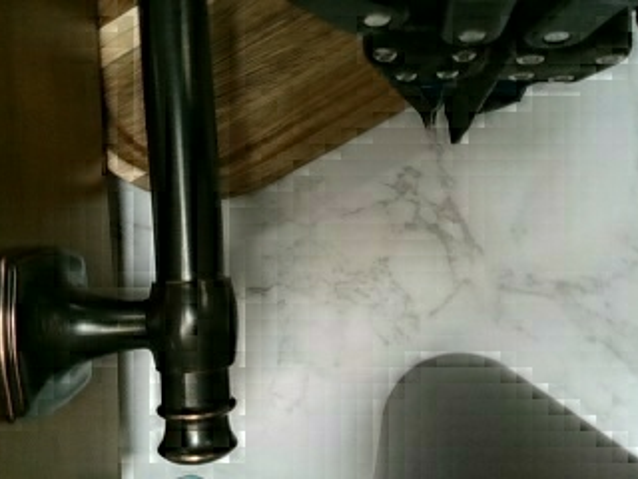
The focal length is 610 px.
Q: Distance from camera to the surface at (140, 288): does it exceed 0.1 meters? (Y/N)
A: Y.
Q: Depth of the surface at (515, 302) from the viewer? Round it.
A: From the viewpoint of this photo, the surface at (515, 302) is 0.26 meters away.
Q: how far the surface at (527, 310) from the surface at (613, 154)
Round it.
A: distance from the surface at (527, 310) to the surface at (613, 154) is roughly 0.07 meters
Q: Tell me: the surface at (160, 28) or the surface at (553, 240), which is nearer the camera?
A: For the surface at (160, 28) versus the surface at (553, 240), closer to the camera is the surface at (160, 28).
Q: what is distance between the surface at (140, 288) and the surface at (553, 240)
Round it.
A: From the surface at (140, 288) to the surface at (553, 240) it is 0.18 meters.
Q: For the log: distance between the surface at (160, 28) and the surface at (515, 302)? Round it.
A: A string stretched from the surface at (160, 28) to the surface at (515, 302) would measure 0.18 meters.
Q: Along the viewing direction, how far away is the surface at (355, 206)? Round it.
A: The distance between the lens and the surface at (355, 206) is 0.26 meters.
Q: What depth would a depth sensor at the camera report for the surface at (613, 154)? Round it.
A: The range from the camera to the surface at (613, 154) is 0.25 meters.
